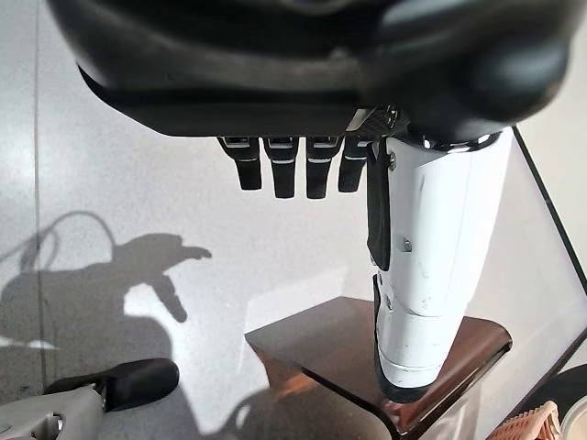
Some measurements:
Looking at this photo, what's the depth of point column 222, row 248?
589 mm
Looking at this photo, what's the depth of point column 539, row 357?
1106 mm
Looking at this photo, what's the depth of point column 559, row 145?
1564 mm
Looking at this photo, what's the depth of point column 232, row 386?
547 mm
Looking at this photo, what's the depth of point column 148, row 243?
539 mm
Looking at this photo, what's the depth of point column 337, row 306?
620 mm
